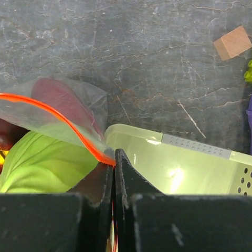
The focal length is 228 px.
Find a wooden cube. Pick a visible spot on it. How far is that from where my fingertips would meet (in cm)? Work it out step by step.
Where the fingertips would meet: pixel (114, 152), depth: about 15.0 cm
Wooden cube: pixel (232, 42), depth: about 28.6 cm
Ahead = object depth - fingertip depth = 28.6 - 15.0 = 13.6 cm
Right of the fingertips: about 14.9 cm
Down from the fingertips: about -12.3 cm
Straight-line distance = sqrt(ahead^2 + right^2 + down^2) = sqrt(13.6^2 + 14.9^2 + (-12.3)^2) = 23.6 cm
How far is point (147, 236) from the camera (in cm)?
3.1
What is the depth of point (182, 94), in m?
0.329
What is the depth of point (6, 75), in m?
0.342
